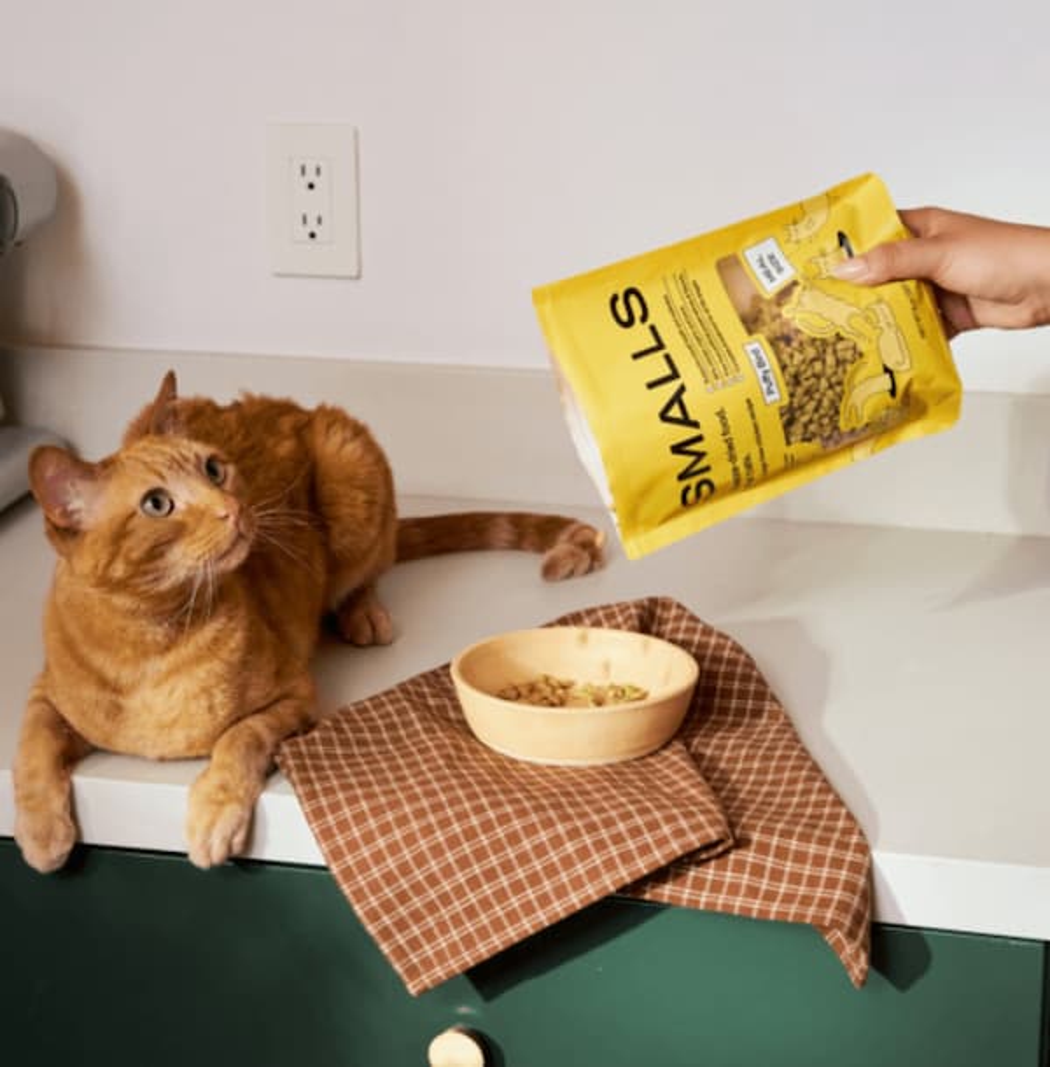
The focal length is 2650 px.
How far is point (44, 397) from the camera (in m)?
2.084
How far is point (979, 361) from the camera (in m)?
1.949
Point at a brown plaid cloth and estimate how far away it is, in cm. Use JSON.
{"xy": [578, 829], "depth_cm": 148.8}
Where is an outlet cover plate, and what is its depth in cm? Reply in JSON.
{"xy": [314, 200], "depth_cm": 201.1}
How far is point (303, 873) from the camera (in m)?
1.557
